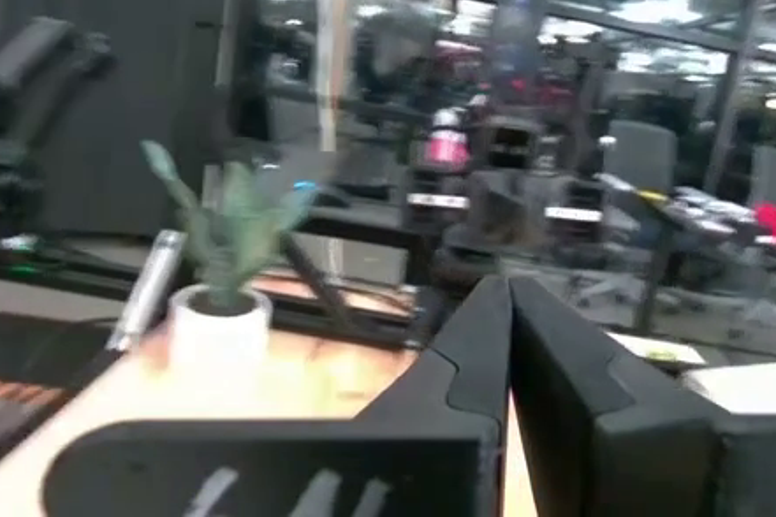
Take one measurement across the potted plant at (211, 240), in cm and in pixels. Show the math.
Actual size ≈ 21.8 cm
Opposite edges: (183, 363), (229, 165)
Size in pixels = √((229 - 183)² + (363 - 165)²) = 203 px
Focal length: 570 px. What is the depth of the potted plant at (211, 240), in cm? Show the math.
Depth = focal length · actual size / size in pixels = 570 · 21.8 / 203 = 61.2 cm
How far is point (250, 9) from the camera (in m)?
3.551
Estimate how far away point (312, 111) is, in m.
3.681
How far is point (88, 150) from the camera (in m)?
2.859
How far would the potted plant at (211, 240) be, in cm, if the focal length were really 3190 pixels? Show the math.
Depth = focal length · actual size / size in pixels = 3190 · 21.8 / 203 = 342.6 cm
